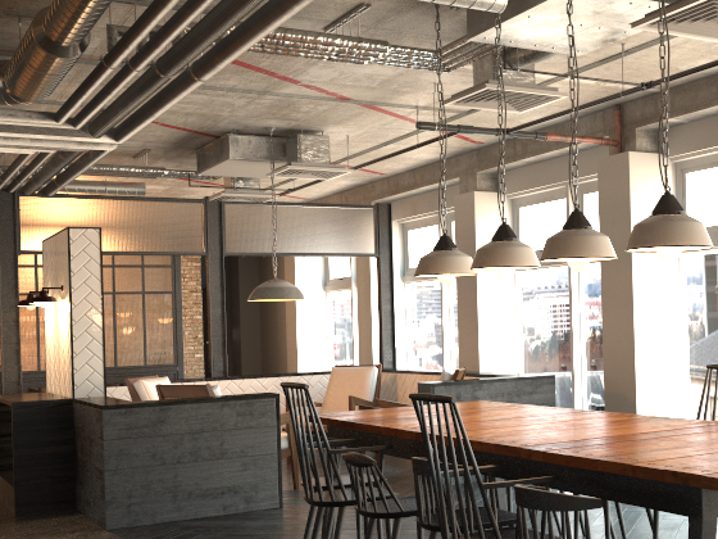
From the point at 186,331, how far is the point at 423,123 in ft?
31.4

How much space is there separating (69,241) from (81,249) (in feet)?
0.32

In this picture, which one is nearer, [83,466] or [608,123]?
[83,466]

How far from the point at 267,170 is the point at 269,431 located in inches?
145

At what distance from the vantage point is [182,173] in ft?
37.6

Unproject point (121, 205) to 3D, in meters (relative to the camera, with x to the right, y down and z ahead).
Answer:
(-2.36, -0.64, 11.95)

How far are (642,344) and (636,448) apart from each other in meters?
4.87

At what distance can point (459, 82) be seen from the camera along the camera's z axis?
26.7 feet

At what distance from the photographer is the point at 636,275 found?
8579 millimetres

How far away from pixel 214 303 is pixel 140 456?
4649mm

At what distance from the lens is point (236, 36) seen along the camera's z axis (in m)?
5.61

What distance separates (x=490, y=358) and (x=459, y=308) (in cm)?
69

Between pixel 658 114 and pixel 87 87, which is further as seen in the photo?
pixel 658 114

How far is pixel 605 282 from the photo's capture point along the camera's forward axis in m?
8.92

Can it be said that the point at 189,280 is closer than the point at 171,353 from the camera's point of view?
No

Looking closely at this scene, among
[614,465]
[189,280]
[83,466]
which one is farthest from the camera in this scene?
[189,280]

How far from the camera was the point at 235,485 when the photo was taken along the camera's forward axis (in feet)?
25.9

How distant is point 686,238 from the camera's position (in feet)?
13.1

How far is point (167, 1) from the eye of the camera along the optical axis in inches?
197

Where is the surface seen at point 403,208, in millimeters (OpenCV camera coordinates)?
(582, -759, 13622)

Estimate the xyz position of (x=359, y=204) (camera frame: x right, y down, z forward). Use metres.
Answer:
(0.05, -0.75, 12.88)

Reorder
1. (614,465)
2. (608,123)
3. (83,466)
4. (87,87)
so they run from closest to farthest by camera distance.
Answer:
(614,465) → (87,87) → (83,466) → (608,123)

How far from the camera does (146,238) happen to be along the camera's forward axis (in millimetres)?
12020
